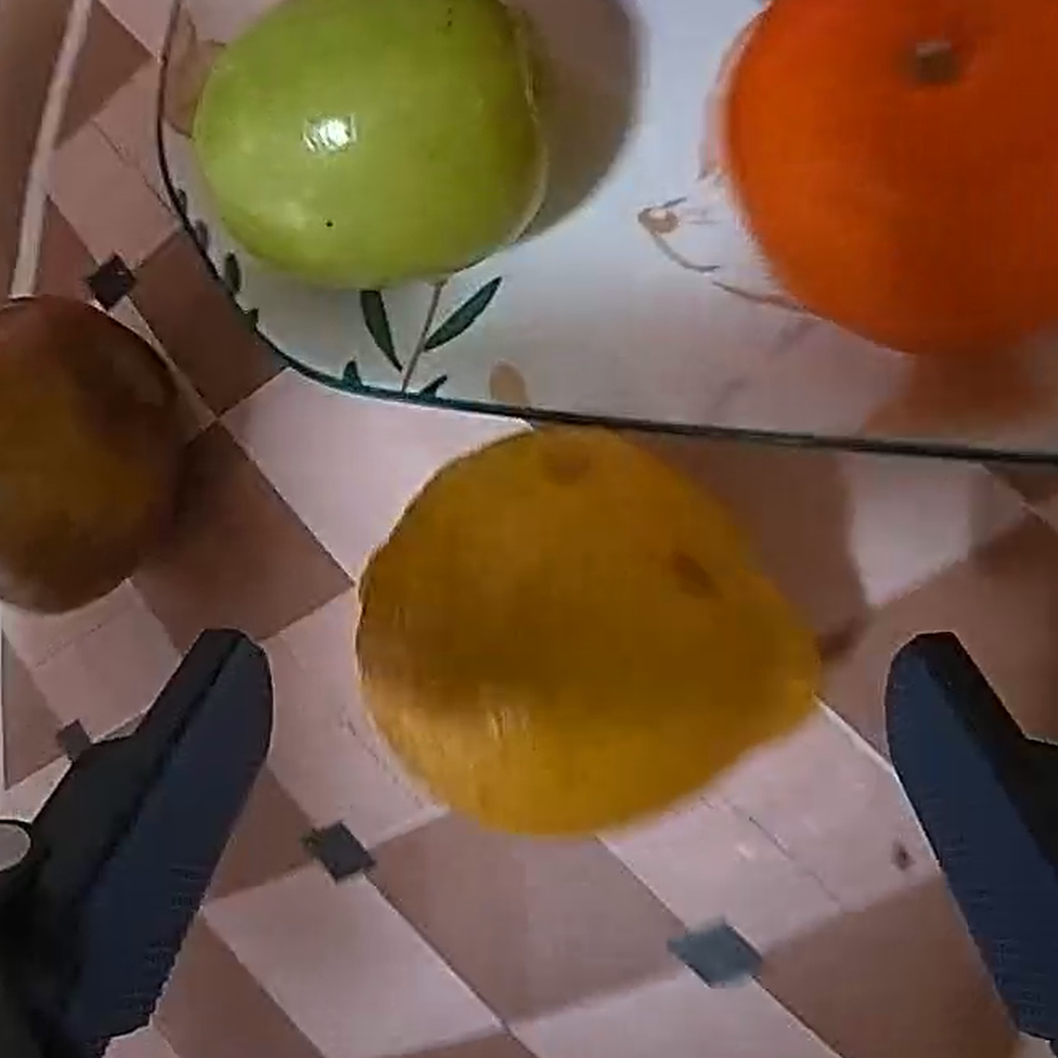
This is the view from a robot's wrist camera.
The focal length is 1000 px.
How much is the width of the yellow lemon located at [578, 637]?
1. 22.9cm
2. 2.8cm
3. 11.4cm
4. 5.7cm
4. 5.7cm
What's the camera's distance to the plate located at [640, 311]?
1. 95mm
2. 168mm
2. 168mm
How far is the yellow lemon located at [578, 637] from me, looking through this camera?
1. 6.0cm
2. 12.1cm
2. 12.1cm
